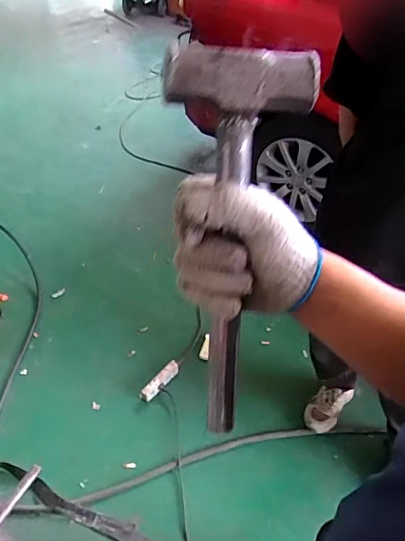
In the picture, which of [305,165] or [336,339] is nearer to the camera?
[336,339]

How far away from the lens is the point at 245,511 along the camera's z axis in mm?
1427

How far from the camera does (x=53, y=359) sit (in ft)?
5.993

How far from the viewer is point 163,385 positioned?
1.698 m

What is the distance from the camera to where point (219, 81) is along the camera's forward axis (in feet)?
1.010

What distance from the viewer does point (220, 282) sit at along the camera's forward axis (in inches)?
14.07

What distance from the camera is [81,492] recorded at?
145.4 centimetres

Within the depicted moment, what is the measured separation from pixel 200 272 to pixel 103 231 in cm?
203.9

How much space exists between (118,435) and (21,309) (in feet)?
2.481

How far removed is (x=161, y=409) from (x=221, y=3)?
175.1cm

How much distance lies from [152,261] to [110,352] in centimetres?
47.5

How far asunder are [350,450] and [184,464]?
563 mm

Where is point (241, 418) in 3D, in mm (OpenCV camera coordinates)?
(136, 510, 1608)

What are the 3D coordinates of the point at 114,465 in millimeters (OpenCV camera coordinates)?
(-286, 629, 1513)

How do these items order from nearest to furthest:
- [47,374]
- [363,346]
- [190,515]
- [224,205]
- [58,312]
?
[224,205] < [363,346] < [190,515] < [47,374] < [58,312]

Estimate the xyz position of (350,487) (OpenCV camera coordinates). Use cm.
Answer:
(48.4, 70.7, 151.3)

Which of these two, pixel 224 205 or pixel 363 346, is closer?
pixel 224 205

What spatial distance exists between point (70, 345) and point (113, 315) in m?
0.205

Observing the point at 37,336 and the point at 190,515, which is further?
the point at 37,336

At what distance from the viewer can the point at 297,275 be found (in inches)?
14.12

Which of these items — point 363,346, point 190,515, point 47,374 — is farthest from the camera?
point 47,374

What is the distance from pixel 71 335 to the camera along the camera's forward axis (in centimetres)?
192.0

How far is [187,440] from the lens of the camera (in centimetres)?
154.5
